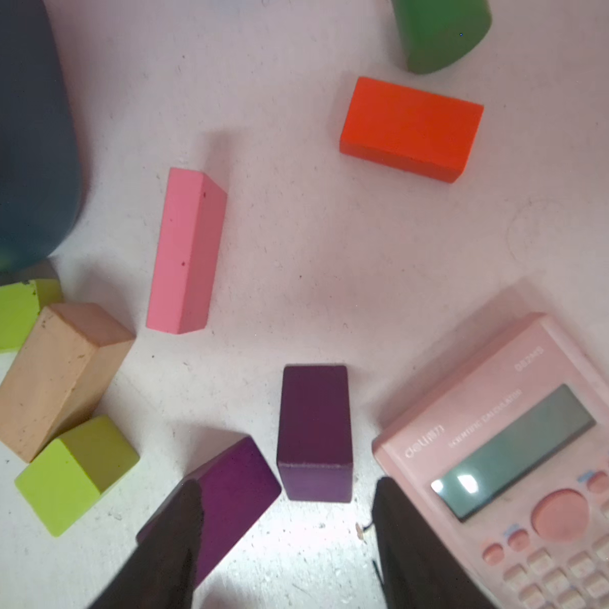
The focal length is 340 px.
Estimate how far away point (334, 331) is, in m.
0.156
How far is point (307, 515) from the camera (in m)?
0.161
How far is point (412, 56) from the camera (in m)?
0.134
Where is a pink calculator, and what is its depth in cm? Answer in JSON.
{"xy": [554, 475], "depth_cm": 13.1}
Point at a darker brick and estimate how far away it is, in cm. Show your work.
Position in the image: (313, 433)
Edge pixels: (278, 433), (351, 433)
Span in the image = 351 − 278 = 73 px
Actual span ≈ 2.9 cm
Depth = focal length × actual span ÷ span in the image = 340 × 2.9 ÷ 73 = 13.5 cm
